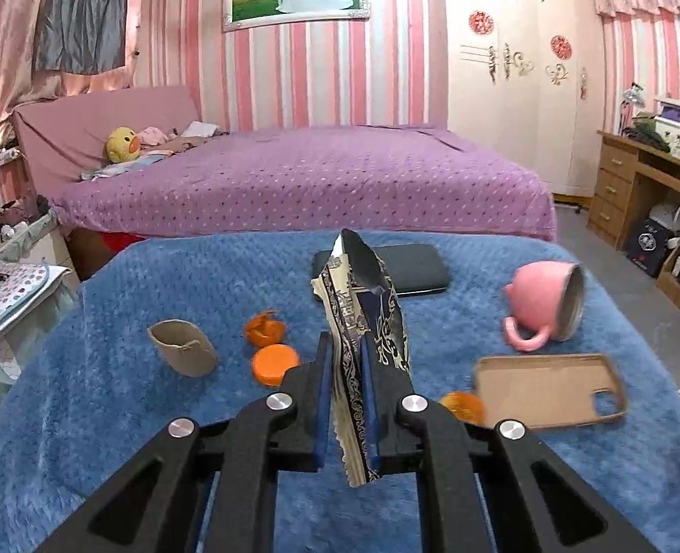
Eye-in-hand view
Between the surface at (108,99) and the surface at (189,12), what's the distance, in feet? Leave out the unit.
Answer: 4.9
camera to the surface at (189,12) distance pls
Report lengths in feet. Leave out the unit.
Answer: 6.5
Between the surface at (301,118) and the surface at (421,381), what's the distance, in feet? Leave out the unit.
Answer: 9.3
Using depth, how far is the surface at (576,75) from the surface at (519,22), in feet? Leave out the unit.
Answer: 2.2
